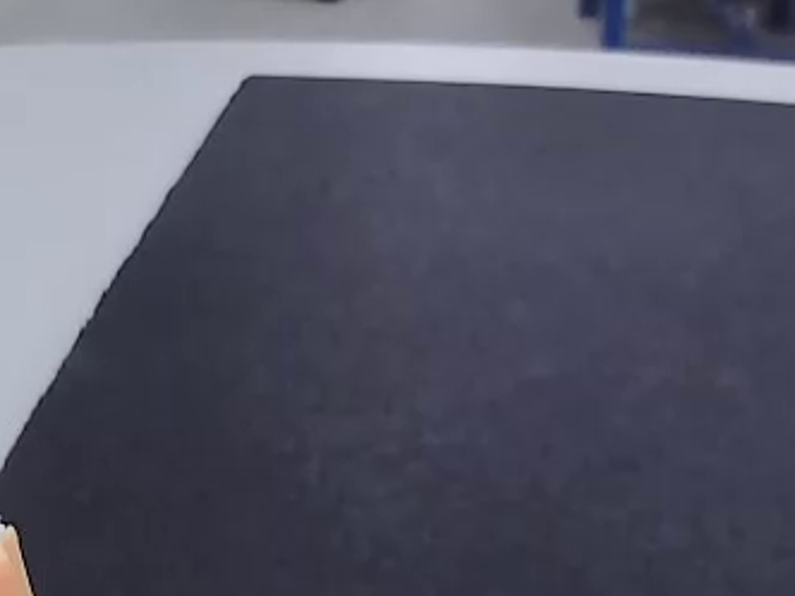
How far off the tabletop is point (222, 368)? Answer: It's 0.000 m up.
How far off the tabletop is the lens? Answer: It's 0.270 m up.
